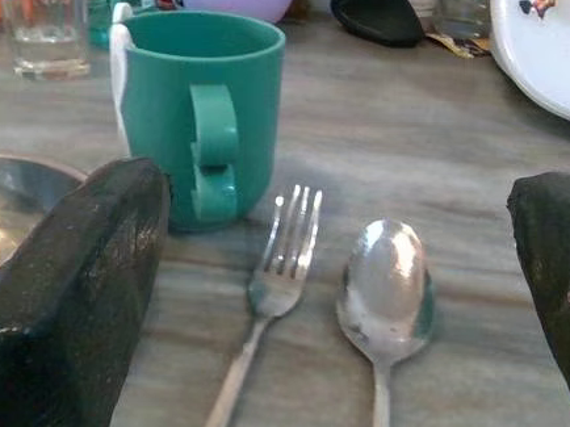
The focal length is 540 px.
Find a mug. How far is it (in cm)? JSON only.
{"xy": [196, 75], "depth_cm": 21.5}
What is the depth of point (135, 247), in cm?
8.0
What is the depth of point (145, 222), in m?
0.085
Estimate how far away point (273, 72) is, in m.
0.238
